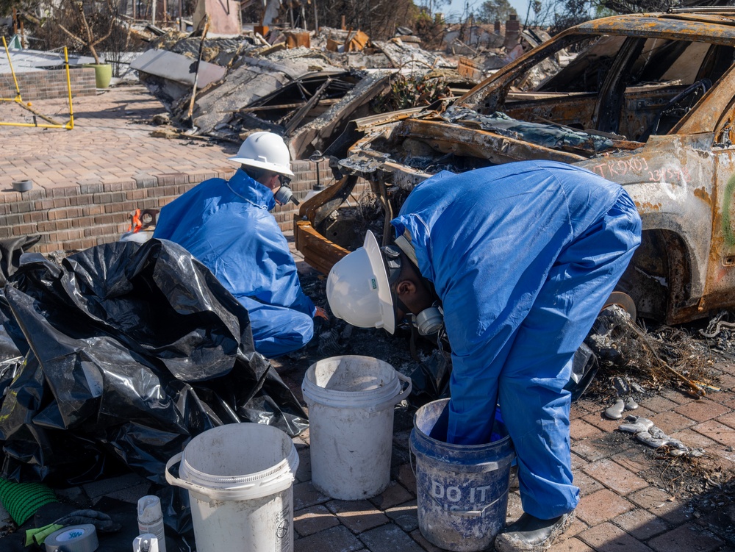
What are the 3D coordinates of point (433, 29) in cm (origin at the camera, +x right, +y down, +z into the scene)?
(214, -805, 2362)

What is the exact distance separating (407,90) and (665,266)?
493cm

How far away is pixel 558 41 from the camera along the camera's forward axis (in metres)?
5.09

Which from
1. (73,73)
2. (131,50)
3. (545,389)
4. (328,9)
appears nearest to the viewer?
(545,389)

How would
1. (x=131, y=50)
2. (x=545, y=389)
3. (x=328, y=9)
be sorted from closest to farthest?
(x=545, y=389)
(x=131, y=50)
(x=328, y=9)

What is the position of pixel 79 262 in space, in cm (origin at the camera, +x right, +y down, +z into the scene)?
(-134, -6, 337)

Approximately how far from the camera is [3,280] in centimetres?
464

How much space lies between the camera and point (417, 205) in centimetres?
283

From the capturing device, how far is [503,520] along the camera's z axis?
284 centimetres

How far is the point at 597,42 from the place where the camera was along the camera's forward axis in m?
6.07

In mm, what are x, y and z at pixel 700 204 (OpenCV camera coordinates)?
(1828, -391, 3977)

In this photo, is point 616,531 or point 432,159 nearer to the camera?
point 616,531

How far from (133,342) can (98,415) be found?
365 millimetres

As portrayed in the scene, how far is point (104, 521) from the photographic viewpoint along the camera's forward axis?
9.27 ft

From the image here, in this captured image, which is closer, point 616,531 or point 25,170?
point 616,531

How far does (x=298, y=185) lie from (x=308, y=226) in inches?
89.2

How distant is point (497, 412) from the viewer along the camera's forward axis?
10.5 feet

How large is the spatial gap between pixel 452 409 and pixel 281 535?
0.78m

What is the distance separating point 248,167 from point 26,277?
1.58 meters

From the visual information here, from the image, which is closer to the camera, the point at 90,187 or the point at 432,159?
the point at 432,159

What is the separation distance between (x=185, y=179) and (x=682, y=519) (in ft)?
16.7

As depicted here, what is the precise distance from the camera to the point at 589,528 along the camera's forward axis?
292 centimetres

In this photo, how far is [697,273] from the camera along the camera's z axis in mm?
4102
